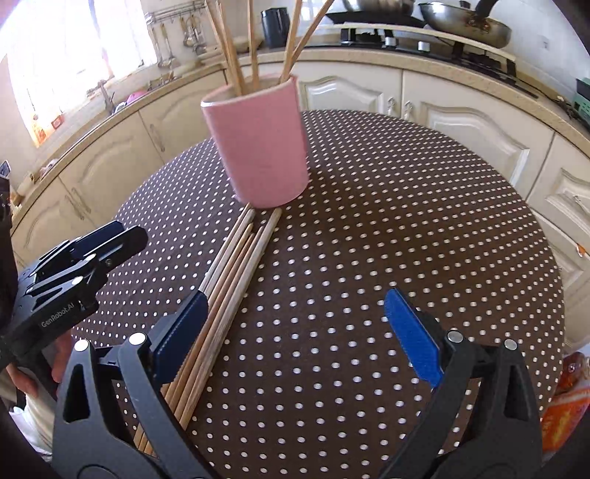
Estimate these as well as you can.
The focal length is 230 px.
Measured from the camera, the surface at (235, 340) is 14.3 cm away.
The surface at (177, 380) sits 11.8 cm from the camera.
In camera coordinates, the surface at (310, 405) has a depth of 10.8 cm.
When the surface at (241, 36) and the surface at (166, 347) are compared by distance to the camera, the closer is the surface at (166, 347).
In the comparison between the surface at (469, 325) and the surface at (433, 186), the closer to the camera is the surface at (469, 325).
The Euclidean distance from the surface at (235, 340) to the surface at (177, 380) measures 5.6 cm.
